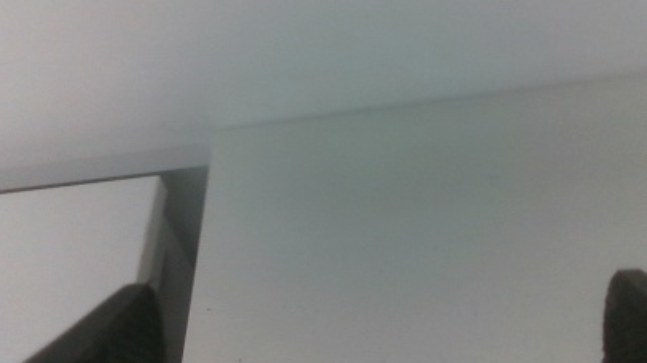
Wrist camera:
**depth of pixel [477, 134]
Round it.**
73 cm

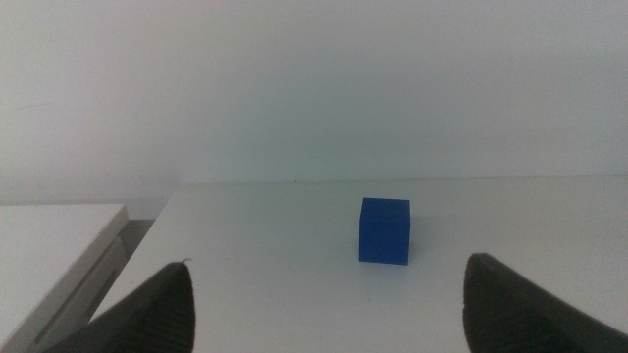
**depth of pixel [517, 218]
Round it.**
53 cm

